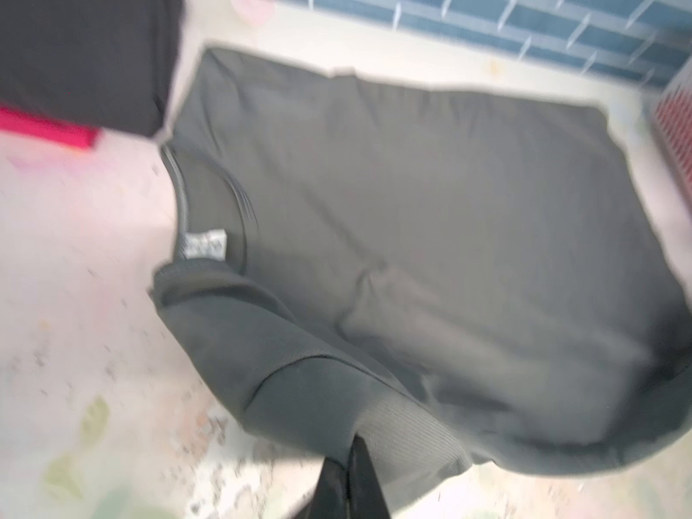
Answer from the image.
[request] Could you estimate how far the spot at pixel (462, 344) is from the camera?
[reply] Approximately 274 mm.
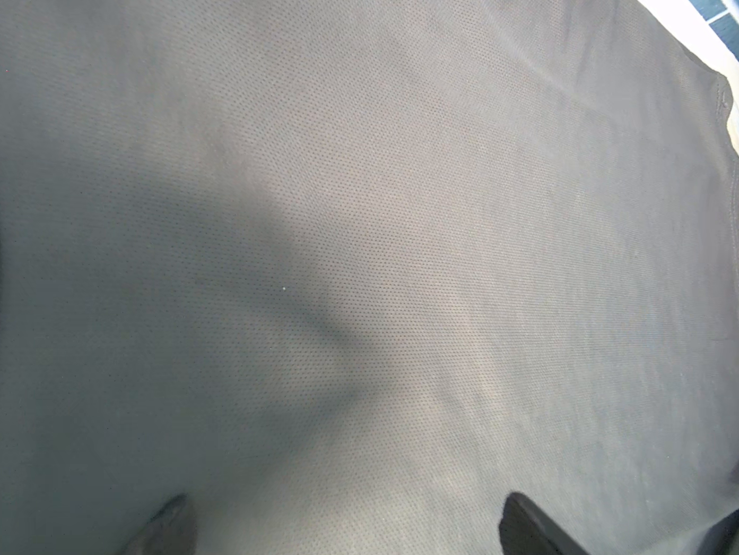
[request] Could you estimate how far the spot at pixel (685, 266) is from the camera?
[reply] Approximately 292 mm.
